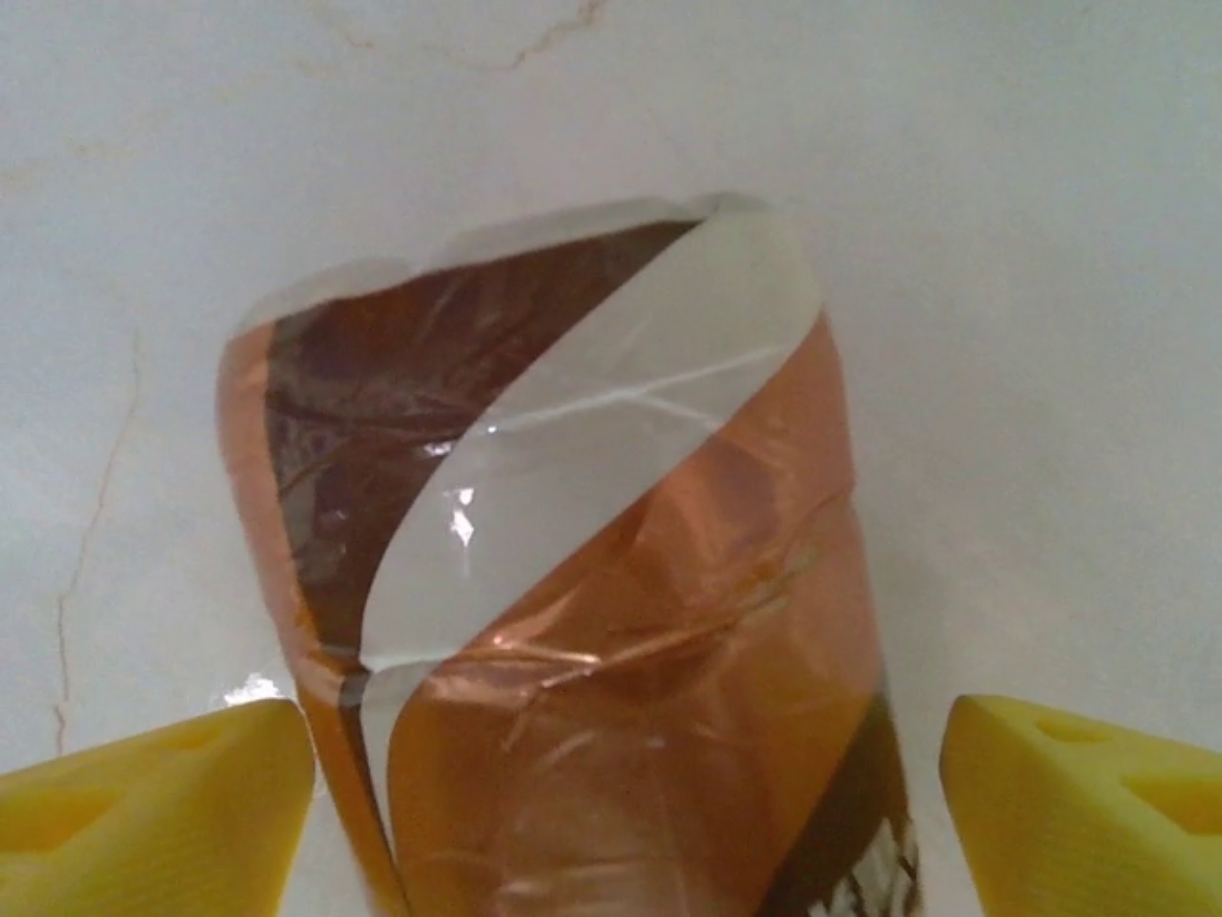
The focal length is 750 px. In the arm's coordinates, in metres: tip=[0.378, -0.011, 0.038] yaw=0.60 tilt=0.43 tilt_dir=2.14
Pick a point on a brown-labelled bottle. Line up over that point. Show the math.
Brown-labelled bottle: at (611, 726)
Spot straight below the gripper: (624, 737)
Error right in the picture ~ -0.001 m
Error up in the picture ~ 0.016 m
Picture right, in the arm's axes = (cos(yaw), sin(yaw)) = (cos(0.60), sin(0.60)) = (0.825, 0.565)
Picture up, in the arm's axes = (-sin(yaw), cos(yaw)) = (-0.565, 0.825)
Move = error right * picture right + error up * picture up = -0.001 * (0.825, 0.565) + 0.016 * (-0.565, 0.825) = (-0.010, 0.013) m
New position = tip + move = (0.378, -0.011) + (-0.010, 0.013) = (0.368, 0.002) m
Length of the move = sqrt((-0.010)**2 + 0.013**2) = 0.016 m
Lined up to begin with (within 0.02 m)? 0.016 < 0.02, so yes
